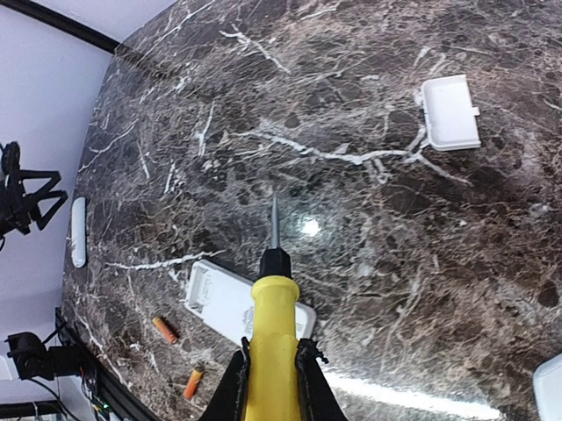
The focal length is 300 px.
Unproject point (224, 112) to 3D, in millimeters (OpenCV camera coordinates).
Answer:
(-54, -110, 323)

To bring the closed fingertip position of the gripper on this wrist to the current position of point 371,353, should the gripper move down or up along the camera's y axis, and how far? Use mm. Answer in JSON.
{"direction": "down", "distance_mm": 50}

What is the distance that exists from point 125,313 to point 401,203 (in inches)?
15.31

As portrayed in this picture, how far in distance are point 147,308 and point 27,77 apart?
0.650 metres

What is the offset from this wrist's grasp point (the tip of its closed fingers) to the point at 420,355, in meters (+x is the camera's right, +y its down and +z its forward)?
(0.099, 0.046, 0.077)

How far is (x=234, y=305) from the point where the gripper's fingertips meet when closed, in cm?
16.0

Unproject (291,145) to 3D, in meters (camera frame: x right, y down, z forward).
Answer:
(0.017, -0.058, 0.262)

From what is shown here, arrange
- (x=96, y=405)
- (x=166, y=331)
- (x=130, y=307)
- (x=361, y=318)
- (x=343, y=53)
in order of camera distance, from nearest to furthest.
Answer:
(x=361, y=318) → (x=343, y=53) → (x=166, y=331) → (x=130, y=307) → (x=96, y=405)

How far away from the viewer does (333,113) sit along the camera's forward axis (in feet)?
0.796

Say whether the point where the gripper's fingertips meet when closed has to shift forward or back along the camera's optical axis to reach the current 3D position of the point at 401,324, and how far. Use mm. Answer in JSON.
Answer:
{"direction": "forward", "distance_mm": 90}

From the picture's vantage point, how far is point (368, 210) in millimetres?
212

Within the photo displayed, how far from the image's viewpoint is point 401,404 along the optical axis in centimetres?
16.9

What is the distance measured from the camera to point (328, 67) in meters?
0.252

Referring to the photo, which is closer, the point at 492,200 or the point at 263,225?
the point at 492,200

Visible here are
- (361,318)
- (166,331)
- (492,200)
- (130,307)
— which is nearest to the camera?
(492,200)

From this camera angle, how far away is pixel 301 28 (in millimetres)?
280

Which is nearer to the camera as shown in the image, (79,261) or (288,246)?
(288,246)

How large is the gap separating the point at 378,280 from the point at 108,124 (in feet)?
1.898

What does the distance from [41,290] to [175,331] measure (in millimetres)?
539

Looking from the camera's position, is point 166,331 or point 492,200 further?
point 166,331

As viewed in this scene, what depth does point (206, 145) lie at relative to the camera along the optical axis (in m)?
0.331

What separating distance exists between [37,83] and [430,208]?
836mm

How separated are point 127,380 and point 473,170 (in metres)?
0.489

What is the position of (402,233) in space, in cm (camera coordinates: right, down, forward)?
(9.0, 1.6, 19.5)

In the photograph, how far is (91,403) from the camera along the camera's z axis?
42.2cm

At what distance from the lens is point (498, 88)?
164mm

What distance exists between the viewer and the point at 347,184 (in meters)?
0.226
